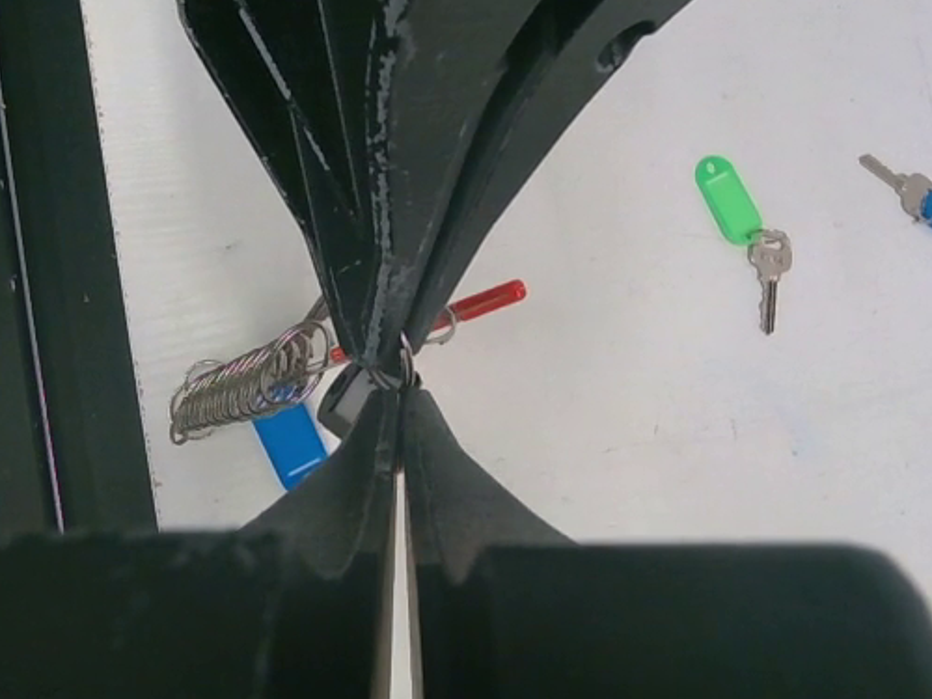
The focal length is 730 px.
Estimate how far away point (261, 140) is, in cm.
13.4
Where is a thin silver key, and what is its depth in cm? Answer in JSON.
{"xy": [770, 254], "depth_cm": 36.7}
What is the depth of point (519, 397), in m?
0.327
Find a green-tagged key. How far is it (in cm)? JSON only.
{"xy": [733, 209], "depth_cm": 36.2}
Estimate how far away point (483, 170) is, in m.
0.110
